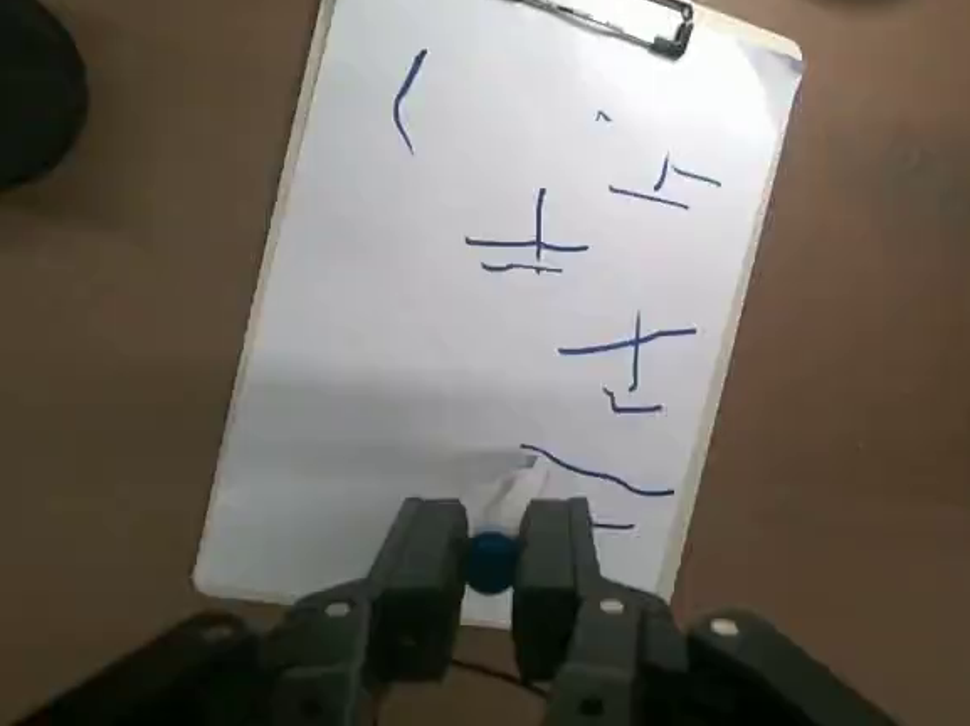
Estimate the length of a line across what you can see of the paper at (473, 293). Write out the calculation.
Physical size ≈ 21.7 cm
Edges: (271, 244), (726, 356)
Apparent size = sqrt((726 - 271)^2 + (356 - 244)^2) = 469 px
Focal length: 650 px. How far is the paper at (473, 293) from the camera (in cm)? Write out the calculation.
Distance = focal length * physical size / apparent size = 650 * 21.7 / 469 = 30.1 cm
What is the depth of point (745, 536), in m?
0.335
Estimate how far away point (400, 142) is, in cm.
27.9
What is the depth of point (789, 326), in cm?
33.0
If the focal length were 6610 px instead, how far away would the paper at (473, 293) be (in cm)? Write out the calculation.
Distance = focal length * physical size / apparent size = 6610 * 21.7 / 469 = 305.8 cm
